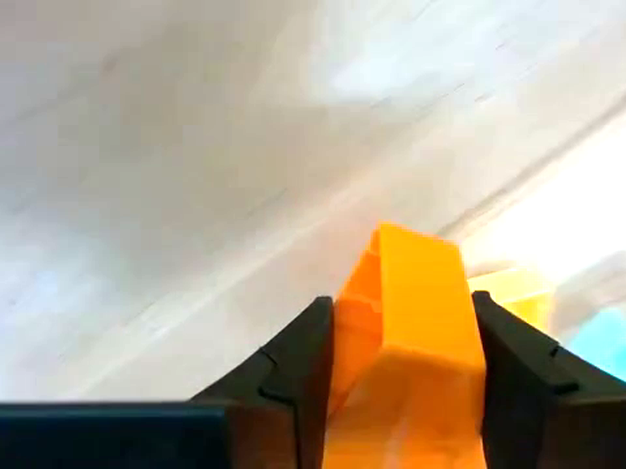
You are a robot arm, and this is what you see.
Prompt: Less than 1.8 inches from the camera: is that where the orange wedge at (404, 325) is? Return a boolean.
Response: False

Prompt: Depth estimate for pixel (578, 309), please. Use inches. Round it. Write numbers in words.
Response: Seven inches

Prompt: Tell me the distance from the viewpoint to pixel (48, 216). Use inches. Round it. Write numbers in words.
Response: Five inches

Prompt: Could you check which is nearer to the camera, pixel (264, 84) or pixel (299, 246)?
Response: Pixel (264, 84)

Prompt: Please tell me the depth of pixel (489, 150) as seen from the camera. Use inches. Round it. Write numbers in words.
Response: Six inches

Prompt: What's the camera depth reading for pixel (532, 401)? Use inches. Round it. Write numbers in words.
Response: Two inches

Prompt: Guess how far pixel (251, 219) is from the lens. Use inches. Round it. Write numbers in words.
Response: Six inches

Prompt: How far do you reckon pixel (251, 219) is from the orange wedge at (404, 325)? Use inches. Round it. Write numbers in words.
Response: Three inches

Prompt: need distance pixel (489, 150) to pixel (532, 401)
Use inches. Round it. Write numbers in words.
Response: Four inches

